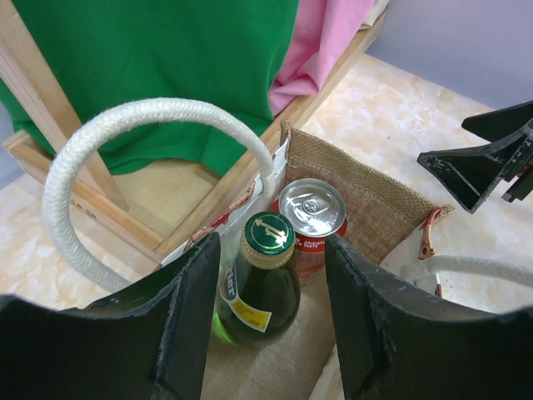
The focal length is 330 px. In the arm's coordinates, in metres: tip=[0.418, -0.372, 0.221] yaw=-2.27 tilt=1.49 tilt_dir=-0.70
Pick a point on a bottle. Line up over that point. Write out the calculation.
Bottle: at (258, 295)
Where the gripper would land: (272, 252)
Error right in the picture ≈ -0.008 m
Error up in the picture ≈ -0.003 m
Picture right, in the arm's axes = (cos(yaw), sin(yaw)) = (cos(-2.27), sin(-2.27)) = (-0.644, -0.765)
Picture up, in the arm's axes = (-sin(yaw), cos(yaw)) = (0.765, -0.644)
Move = error right × picture right + error up × picture up = -0.008 × (-0.644, -0.765) + (-0.003) × (0.765, -0.644) = (0.003, 0.008) m
Goal = tip + move = (0.418, -0.372) + (0.003, 0.008) = (0.421, -0.364) m
Length of the move = √(0.003² + 0.008²) = 0.009 m
Already lined up (within 0.02 m)? 0.009 < 0.02, so yes
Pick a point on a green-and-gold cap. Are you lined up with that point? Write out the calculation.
Green-and-gold cap: at (267, 241)
Where the gripper would land: (272, 252)
Error right in the picture ≈ -0.002 m
Error up in the picture ≈ 0.004 m
Picture right, in the arm's axes = (cos(yaw), sin(yaw)) = (cos(-2.27), sin(-2.27)) = (-0.644, -0.765)
Picture up, in the arm's axes = (-sin(yaw), cos(yaw)) = (0.765, -0.644)
Move = error right × picture right + error up × picture up = -0.002 × (-0.644, -0.765) + 0.004 × (0.765, -0.644) = (0.004, -0.001) m
Goal = tip + move = (0.418, -0.372) + (0.004, -0.001) = (0.422, -0.373) m
Length of the move = √(0.004² + (-0.001)²) = 0.004 m
Lined up (within 0.02 m)? 0.004 < 0.02, so yes
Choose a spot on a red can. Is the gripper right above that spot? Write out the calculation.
Red can: at (313, 206)
Where the gripper would land: (272, 252)
Error right in the picture ≈ 0.033 m
Error up in the picture ≈ 0.074 m
Picture right, in the arm's axes = (cos(yaw), sin(yaw)) = (cos(-2.27), sin(-2.27)) = (-0.644, -0.765)
Picture up, in the arm's axes = (-sin(yaw), cos(yaw)) = (0.765, -0.644)
Move = error right × picture right + error up × picture up = 0.033 × (-0.644, -0.765) + 0.074 × (0.765, -0.644) = (0.035, -0.073) m
Goal = tip + move = (0.418, -0.372) + (0.035, -0.073) = (0.453, -0.445) m
Length of the move = √(0.035² + (-0.073)²) = 0.081 m
Lined up (within 0.02 m)? 0.081 ≥ 0.02, so no
